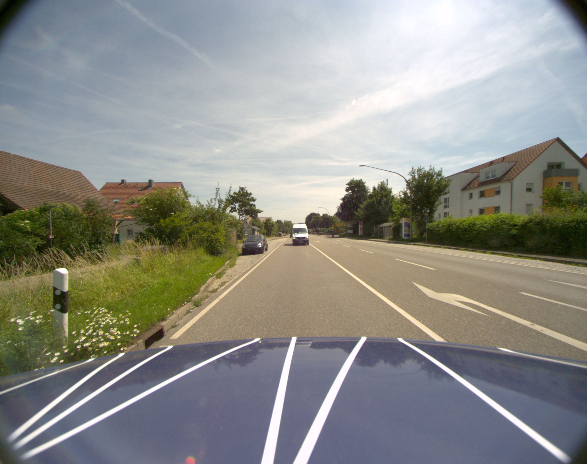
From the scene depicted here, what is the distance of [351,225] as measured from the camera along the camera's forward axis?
50.6m

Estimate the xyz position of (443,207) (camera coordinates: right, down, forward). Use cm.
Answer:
(2936, -533, 4054)

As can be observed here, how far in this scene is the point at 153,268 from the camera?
6541 mm

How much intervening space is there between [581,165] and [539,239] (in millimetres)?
31969

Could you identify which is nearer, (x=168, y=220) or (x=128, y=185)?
(x=168, y=220)

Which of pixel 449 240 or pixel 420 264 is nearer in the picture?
pixel 420 264

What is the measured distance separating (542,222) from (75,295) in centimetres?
1882

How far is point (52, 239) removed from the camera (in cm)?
1303

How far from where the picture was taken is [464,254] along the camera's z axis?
13.0m

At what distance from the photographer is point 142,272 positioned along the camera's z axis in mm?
6452

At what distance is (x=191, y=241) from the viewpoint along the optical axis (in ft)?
39.0

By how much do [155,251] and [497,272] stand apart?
12.1 m

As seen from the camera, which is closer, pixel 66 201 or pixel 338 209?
pixel 66 201

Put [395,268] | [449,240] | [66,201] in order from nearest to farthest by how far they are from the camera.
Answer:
[395,268] → [449,240] → [66,201]

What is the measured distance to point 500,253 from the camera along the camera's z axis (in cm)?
1232

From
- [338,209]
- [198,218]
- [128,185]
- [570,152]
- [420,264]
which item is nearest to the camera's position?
[420,264]

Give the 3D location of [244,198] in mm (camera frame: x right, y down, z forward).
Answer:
(-7244, -5155, 29556)

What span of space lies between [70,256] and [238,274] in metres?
13.3

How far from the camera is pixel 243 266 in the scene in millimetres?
11150

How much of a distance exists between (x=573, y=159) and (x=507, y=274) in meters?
38.2

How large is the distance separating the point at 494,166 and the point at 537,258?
3029 cm

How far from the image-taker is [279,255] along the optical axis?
15280mm

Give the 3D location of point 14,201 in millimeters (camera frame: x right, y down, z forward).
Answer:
(-22823, -2634, 16802)
